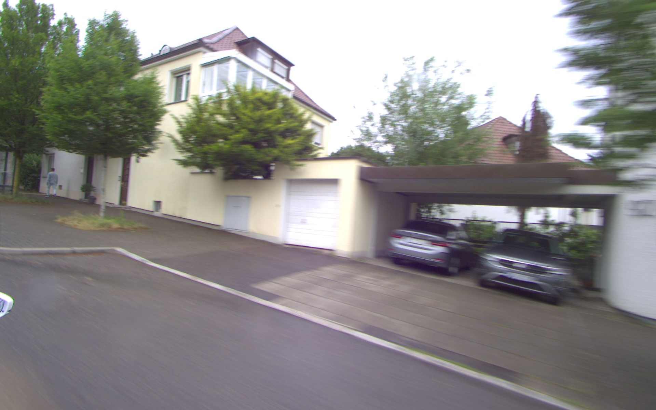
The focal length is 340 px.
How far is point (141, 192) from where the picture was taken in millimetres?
15739

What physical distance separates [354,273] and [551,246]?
5949mm

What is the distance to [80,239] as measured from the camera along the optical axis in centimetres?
833

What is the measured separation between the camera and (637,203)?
696cm

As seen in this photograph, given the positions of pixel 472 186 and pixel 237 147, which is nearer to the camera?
pixel 472 186

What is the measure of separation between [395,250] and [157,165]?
11681 mm

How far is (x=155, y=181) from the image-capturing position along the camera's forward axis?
1516cm

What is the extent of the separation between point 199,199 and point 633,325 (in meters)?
13.3

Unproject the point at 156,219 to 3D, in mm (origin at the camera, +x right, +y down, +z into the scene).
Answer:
(-7241, 205, 14097)

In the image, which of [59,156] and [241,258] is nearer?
[241,258]

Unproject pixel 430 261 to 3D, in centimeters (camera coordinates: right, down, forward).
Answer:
(260, 119, 869)

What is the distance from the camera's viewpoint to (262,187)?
38.6 feet

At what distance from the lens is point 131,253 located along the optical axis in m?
7.72

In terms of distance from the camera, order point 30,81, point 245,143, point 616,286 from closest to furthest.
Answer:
point 616,286
point 245,143
point 30,81

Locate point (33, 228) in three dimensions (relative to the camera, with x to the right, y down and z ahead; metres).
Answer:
(-7.69, 0.36, 8.76)

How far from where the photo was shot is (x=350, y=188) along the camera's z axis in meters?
9.89

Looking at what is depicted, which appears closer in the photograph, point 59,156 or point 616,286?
point 616,286

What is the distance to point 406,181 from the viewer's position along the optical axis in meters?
9.89

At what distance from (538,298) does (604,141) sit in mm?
5021

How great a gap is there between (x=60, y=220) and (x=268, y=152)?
7010mm

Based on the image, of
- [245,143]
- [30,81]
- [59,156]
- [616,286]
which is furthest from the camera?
[59,156]

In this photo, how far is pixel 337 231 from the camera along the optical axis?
397 inches

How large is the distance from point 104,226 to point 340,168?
741 cm
